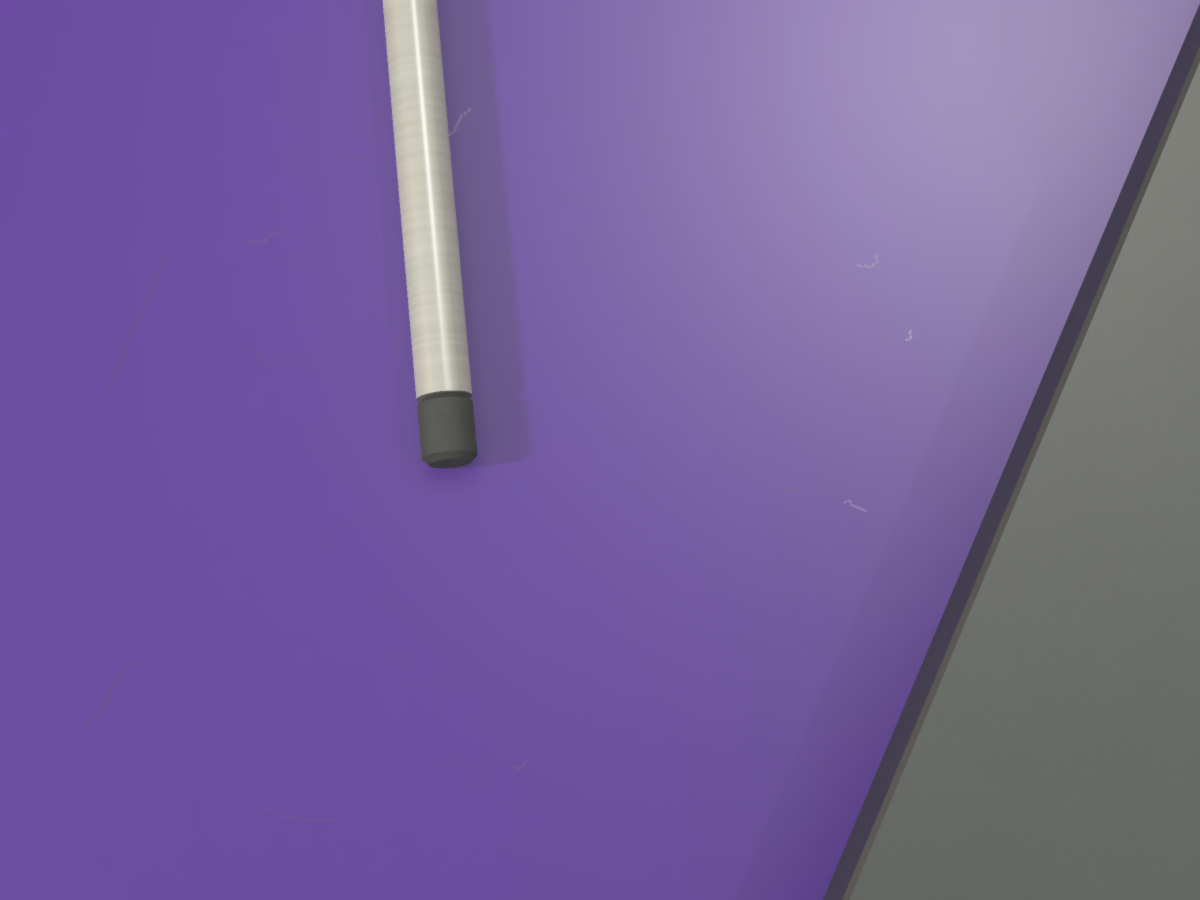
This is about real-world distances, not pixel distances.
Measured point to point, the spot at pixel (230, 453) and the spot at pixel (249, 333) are 0.019 m apart.
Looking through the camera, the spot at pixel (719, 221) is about 0.355 m away.
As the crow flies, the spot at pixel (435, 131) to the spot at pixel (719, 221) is 0.045 m.
